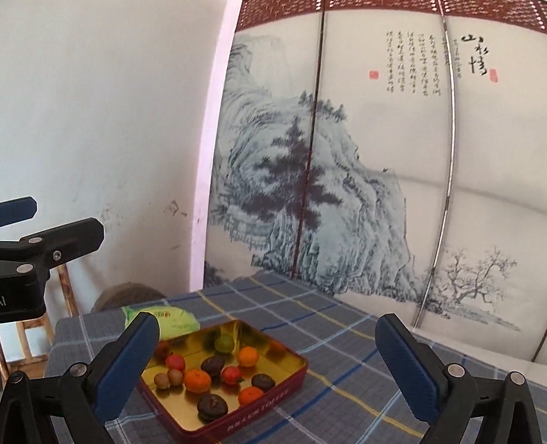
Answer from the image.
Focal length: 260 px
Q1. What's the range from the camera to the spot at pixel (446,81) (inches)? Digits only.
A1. 24.8

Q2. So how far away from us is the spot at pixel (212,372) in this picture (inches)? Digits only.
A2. 13.7

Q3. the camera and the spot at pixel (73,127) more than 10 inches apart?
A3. Yep.

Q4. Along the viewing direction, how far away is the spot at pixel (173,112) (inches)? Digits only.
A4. 41.2

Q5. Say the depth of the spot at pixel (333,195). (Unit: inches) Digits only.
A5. 34.4

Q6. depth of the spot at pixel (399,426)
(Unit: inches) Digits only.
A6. 10.5

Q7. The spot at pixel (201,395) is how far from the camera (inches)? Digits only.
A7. 12.2

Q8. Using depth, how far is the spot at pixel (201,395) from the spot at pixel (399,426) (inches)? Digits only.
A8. 12.2

